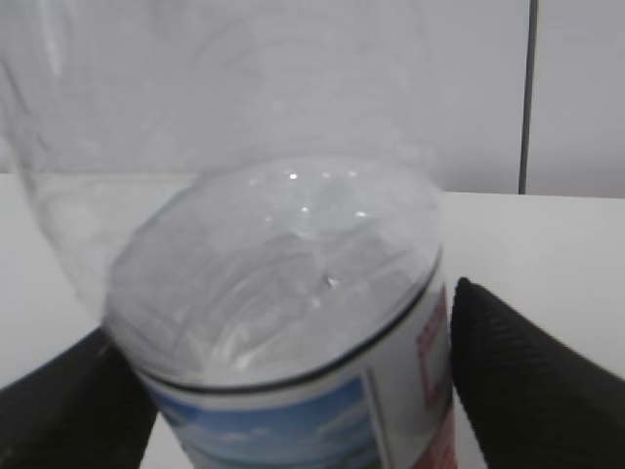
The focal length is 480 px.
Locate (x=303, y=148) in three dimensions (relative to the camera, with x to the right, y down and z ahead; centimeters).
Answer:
(-0.8, -4.9, 34.2)

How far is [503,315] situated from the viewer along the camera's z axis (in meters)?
0.099

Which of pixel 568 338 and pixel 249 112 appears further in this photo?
pixel 249 112

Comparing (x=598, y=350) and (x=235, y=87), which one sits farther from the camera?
(x=235, y=87)

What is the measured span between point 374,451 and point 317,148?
27.3cm

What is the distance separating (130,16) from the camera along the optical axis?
32.8 cm

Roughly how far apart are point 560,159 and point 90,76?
0.339 meters

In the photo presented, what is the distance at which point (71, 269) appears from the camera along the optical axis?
1.056 feet

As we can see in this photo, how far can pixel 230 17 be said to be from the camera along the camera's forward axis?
0.304 meters

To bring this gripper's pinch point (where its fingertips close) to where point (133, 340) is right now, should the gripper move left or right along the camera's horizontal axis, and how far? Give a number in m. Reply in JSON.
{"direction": "left", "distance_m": 0.035}

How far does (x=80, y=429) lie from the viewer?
0.252 ft

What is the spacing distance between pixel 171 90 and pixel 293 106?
9.7cm

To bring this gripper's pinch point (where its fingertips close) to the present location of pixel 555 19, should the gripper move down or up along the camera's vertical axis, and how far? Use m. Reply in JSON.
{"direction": "up", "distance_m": 0.126}

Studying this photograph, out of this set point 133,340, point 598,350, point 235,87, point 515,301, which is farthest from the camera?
point 235,87

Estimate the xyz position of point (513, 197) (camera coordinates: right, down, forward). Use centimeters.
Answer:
(11.9, -1.1, 28.9)

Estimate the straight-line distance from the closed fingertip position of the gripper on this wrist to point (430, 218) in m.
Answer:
0.180

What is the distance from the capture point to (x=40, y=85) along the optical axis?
0.396 metres

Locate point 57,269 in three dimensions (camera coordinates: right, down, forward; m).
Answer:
(-0.174, 0.035, 0.326)

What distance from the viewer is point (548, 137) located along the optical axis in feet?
0.921

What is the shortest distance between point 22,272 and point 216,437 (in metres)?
0.316

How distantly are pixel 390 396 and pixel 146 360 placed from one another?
0.055m

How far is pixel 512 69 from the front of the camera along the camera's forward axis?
264 millimetres

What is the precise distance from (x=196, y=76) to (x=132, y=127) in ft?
0.281

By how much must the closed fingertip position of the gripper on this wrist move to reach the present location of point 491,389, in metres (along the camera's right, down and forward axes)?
(0.037, 0.009, -0.023)

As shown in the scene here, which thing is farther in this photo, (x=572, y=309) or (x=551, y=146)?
(x=551, y=146)

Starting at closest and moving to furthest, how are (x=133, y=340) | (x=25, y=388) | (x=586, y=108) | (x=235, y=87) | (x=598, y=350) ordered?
(x=25, y=388) < (x=133, y=340) < (x=598, y=350) < (x=586, y=108) < (x=235, y=87)

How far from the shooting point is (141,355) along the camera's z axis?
0.101m
